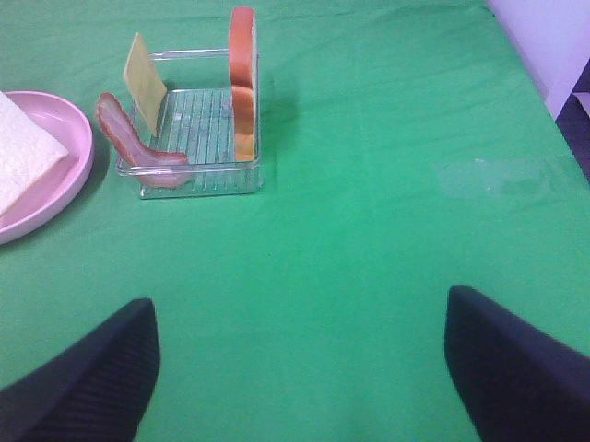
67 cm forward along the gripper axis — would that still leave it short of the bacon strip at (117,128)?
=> no
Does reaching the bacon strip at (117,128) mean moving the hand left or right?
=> left
